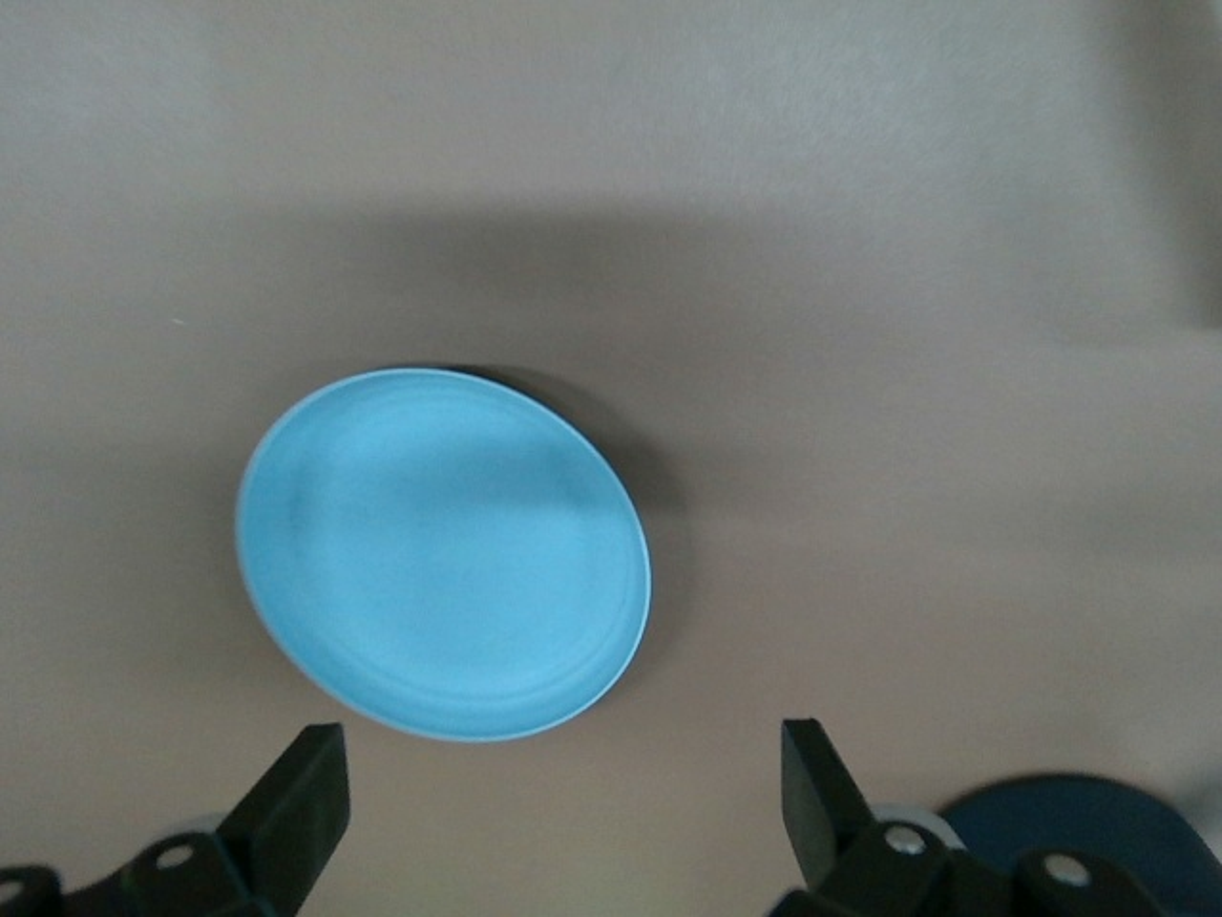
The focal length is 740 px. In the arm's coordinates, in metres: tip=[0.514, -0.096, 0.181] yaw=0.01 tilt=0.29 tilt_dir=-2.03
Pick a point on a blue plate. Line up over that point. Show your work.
Blue plate: at (442, 554)
Where the gripper would land: (642, 440)
Error right in the image ≈ -0.101 m
Error up in the image ≈ -0.064 m
Image right, in the arm's axes = (cos(yaw), sin(yaw)) = (cos(0.01), sin(0.01)) = (1.000, 0.010)
Image up, in the arm's axes = (-sin(yaw), cos(yaw)) = (-0.010, 1.000)
Move = error right × image right + error up × image up = -0.101 × (1.000, 0.010) + (-0.064) × (-0.010, 1.000) = (-0.100, -0.065) m
New position = tip + move = (0.514, -0.096) + (-0.100, -0.065) = (0.414, -0.161) m
Distance to move = √((-0.100)² + (-0.065)²) = 0.119 m
Lined up before moving (within 0.02 m)? 0.119 ≥ 0.02, so no
